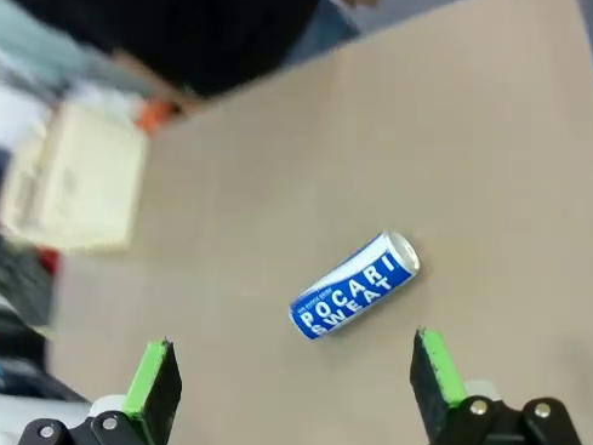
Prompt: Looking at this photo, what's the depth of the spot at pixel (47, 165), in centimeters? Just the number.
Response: 72

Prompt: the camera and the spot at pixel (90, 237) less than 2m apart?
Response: Yes.

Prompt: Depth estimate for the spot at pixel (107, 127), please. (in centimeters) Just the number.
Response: 82

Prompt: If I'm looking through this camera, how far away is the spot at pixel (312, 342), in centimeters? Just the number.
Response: 47

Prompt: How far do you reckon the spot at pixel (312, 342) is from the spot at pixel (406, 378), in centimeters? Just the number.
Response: 12

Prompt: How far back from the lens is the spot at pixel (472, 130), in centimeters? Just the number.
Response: 40

